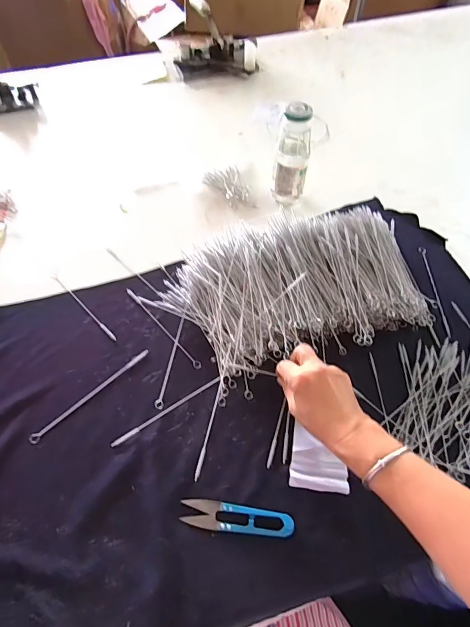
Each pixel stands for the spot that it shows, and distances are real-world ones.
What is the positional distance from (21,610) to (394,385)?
0.468 meters

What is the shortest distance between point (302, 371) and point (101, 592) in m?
0.295

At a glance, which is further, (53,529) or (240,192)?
(240,192)

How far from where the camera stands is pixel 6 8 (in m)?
1.508

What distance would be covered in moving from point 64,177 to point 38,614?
66.1 cm

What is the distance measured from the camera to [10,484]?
1.405ft

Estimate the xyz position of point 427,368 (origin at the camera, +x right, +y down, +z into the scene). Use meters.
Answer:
(0.252, 0.073, 0.510)

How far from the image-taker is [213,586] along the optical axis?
38.1 cm

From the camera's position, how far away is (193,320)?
21.27 inches

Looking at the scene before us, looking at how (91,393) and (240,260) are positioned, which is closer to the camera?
(91,393)

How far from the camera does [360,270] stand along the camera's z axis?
1.796 feet

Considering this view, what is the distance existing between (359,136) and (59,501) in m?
0.846

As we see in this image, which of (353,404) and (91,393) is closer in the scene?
(353,404)

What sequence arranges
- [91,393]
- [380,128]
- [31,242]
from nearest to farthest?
[91,393] < [31,242] < [380,128]

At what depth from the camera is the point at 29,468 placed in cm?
43.7

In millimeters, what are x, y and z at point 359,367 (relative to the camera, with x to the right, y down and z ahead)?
(166, 72, 522)

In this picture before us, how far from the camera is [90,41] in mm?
1628

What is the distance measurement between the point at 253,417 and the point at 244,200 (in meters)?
0.392

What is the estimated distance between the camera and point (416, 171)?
2.492ft

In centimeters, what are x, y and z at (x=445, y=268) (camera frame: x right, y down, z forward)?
(33.3, -7.1, 61.8)

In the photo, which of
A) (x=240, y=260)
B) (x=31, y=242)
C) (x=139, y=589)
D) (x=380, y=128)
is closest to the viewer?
(x=139, y=589)

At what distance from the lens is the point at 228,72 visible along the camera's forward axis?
0.930 m

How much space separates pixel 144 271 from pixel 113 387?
19.0 cm
